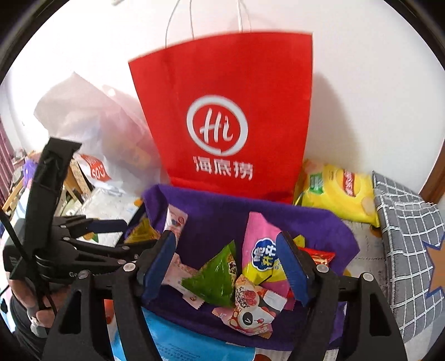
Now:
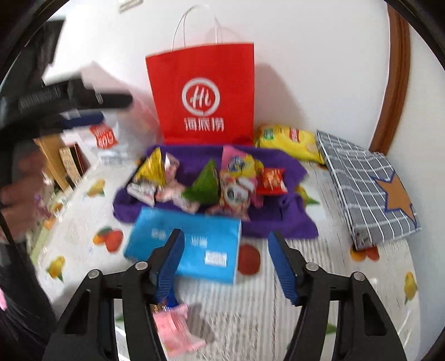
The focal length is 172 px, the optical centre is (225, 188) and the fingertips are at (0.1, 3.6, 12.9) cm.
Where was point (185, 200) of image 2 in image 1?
[187, 290]
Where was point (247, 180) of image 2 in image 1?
[277, 294]
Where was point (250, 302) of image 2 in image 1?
out of view
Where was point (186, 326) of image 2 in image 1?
out of view
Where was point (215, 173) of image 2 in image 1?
[231, 266]
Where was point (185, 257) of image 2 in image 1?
out of view
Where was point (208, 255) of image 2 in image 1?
out of view
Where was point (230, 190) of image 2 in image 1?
[249, 312]
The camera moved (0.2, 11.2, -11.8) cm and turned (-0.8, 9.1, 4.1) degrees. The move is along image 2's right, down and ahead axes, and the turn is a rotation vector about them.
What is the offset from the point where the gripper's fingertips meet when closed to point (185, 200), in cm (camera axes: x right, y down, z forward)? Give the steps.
Same point in image 1: (187, 290)
Lens distortion: too large to triangulate
Depth by eye ≈ 30.1 cm
Right of the camera ≈ -7.3 cm
Down from the camera ≈ 2.0 cm
From the fingertips = (right, down, depth) - fingertips = (-7.3, 2.0, 30.1) - (0.1, 3.6, 12.9) = (-7.4, -1.6, 17.2) cm
Is that point where the fingertips would close? no
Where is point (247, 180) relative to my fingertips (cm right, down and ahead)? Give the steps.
Same point in image 1: (277, 294)
Lens distortion: too large to triangulate
Depth by eye ≈ 26.5 cm
Right of the camera = (x - centre x) · depth / focal length = (247 - 225) · 26.5 / 172 = 3.4 cm
Down from the camera = (y - centre y) · depth / focal length = (180 - 188) · 26.5 / 172 = -1.2 cm
From the fingertips = (right, down, depth) - fingertips = (3.4, -1.2, 26.5) - (0.1, 3.6, 12.9) = (3.3, -4.8, 13.6) cm
Is that point where the fingertips would close? no
